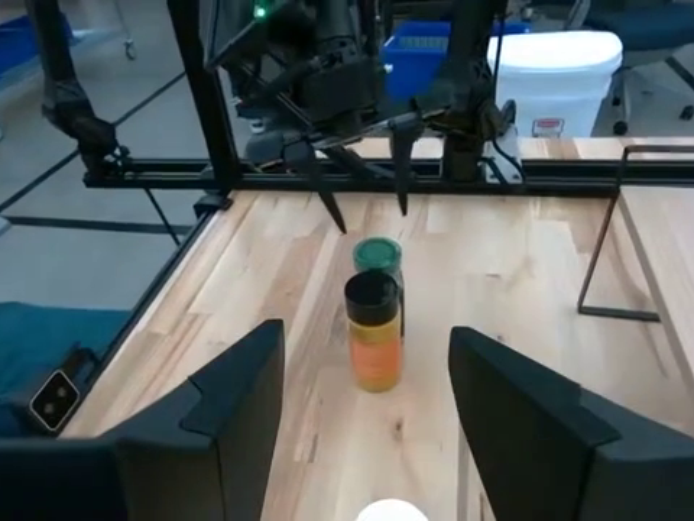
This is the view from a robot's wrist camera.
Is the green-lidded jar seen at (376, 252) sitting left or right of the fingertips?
right
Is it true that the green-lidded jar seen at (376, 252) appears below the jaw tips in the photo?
no
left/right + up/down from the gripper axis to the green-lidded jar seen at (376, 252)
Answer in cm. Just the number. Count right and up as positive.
(3.5, -8.4)
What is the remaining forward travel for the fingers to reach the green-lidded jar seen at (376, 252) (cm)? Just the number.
30.8
